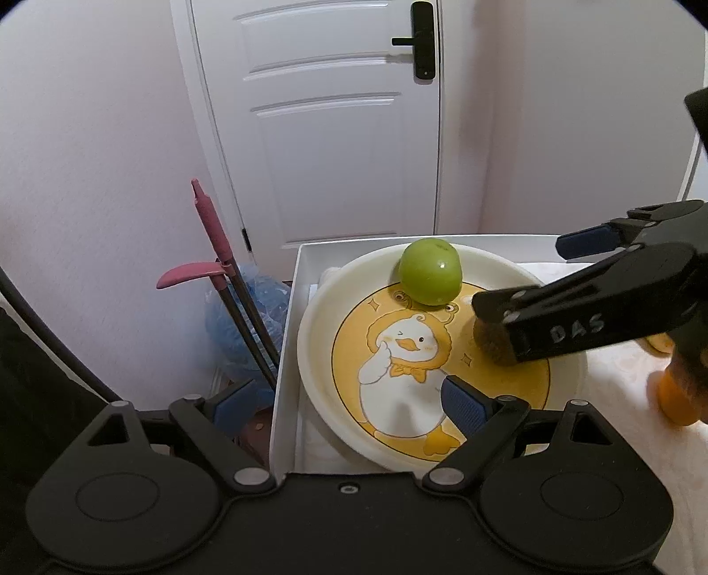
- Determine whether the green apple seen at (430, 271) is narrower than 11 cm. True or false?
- True
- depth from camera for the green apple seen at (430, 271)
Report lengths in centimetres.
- I'd estimate 23.4 cm.
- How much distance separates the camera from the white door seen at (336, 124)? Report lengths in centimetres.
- Somewhere near 96.5 cm.
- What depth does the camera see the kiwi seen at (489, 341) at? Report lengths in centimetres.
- It's 21.7 cm away.
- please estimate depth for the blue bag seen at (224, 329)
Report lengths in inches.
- I'd estimate 32.2 in.
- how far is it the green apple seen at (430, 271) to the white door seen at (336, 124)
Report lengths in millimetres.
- Around 934 mm, point to point.
